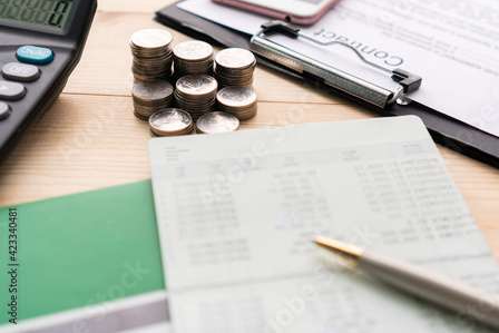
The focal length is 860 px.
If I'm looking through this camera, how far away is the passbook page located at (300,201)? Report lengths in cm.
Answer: About 37.1 centimetres.
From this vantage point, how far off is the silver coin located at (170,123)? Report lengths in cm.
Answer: I'd say 40.8 centimetres.
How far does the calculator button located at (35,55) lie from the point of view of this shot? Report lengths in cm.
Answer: Depth: 40.9 centimetres.
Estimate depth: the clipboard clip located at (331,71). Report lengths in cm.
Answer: About 43.3 centimetres.
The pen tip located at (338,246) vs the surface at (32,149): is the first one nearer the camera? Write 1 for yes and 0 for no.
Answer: 1
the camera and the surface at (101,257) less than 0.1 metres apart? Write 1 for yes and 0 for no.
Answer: 0
